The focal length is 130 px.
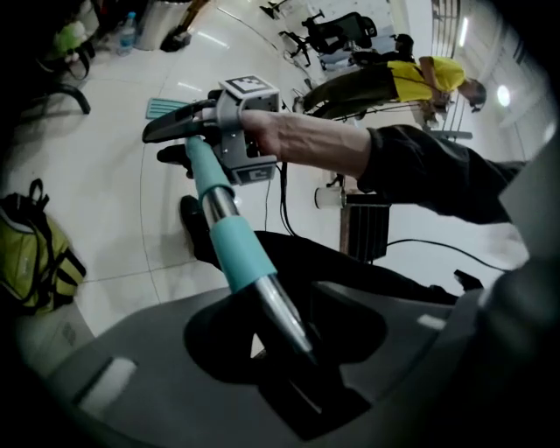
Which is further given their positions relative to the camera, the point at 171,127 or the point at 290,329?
the point at 171,127

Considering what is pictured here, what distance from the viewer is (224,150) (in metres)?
0.12

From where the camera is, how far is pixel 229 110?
0.358ft

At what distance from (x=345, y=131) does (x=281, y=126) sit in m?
0.07

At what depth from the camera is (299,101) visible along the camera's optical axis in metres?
1.00

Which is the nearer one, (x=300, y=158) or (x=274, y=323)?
(x=274, y=323)

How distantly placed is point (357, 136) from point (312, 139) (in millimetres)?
52

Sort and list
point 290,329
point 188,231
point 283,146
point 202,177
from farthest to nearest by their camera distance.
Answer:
point 188,231 > point 283,146 > point 202,177 > point 290,329

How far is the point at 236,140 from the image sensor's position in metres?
0.12

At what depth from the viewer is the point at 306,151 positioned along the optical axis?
0.14 m

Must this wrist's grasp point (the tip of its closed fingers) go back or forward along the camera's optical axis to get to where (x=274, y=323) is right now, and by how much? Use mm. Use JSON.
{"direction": "back", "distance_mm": 52}

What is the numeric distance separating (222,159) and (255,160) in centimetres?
3.5

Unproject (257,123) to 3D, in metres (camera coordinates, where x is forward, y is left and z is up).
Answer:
(0.123, 0.025, 0.108)

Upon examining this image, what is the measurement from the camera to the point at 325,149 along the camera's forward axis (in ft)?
0.44

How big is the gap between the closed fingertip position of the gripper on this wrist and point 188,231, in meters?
0.55

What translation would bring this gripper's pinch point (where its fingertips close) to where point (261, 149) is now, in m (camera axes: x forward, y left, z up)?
(0.029, 0.030, 0.138)

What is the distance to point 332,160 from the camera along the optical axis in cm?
14.0

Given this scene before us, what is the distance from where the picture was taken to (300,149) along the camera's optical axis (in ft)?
0.45

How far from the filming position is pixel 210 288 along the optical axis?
0.56 meters

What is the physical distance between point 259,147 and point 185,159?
4.71 inches

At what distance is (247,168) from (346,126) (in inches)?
4.72

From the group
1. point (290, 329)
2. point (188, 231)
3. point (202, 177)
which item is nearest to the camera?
point (290, 329)

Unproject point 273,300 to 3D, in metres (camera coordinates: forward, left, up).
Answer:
(0.063, 0.004, -0.041)

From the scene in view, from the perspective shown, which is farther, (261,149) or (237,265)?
(261,149)

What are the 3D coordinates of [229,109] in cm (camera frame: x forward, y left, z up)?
(10.9, 5.4, 12.0)

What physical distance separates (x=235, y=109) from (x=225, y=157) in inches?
2.09
